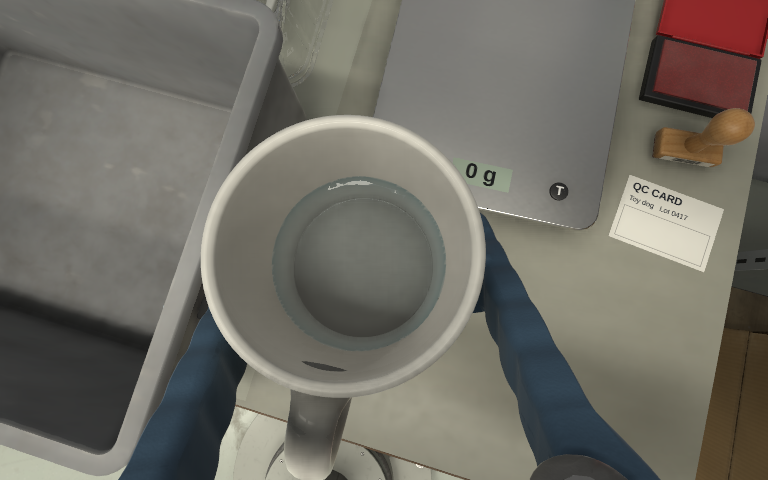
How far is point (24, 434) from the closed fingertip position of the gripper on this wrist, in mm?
225

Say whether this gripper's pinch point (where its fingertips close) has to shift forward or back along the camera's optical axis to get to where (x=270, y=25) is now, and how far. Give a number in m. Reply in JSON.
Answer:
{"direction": "forward", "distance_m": 0.070}

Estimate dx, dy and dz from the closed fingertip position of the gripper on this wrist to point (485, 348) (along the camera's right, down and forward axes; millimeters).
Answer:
(112, 102, 216)

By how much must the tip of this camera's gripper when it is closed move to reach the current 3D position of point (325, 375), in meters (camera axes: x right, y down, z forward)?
(-0.007, 0.032, -0.065)

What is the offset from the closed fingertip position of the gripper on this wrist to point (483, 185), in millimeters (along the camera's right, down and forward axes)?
(109, -61, 209)

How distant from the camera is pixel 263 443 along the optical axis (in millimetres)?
1062

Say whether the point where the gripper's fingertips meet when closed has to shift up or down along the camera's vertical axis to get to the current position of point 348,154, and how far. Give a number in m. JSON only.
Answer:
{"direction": "up", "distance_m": 0.037}

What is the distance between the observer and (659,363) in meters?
0.385

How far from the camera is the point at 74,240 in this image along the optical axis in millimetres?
416

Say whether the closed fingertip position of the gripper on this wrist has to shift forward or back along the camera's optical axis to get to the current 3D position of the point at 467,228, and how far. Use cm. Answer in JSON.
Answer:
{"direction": "back", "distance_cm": 6.6}

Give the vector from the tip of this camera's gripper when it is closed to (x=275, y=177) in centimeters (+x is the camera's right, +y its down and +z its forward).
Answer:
(-2.6, -2.8, -4.8)

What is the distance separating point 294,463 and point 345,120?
10.1cm

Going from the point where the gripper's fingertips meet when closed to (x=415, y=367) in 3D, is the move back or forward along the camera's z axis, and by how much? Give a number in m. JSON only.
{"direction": "back", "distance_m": 0.074}

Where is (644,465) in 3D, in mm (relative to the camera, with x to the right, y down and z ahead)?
(45, 39, 68)

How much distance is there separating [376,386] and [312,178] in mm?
81

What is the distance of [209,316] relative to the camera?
0.130 m

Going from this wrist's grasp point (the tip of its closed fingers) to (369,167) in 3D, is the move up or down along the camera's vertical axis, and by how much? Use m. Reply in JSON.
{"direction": "up", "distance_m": 0.035}

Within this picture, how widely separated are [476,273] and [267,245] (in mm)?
84

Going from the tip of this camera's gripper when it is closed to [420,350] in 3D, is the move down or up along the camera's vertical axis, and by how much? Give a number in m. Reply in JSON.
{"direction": "down", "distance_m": 0.024}

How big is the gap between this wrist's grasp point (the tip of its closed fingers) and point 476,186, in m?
0.241
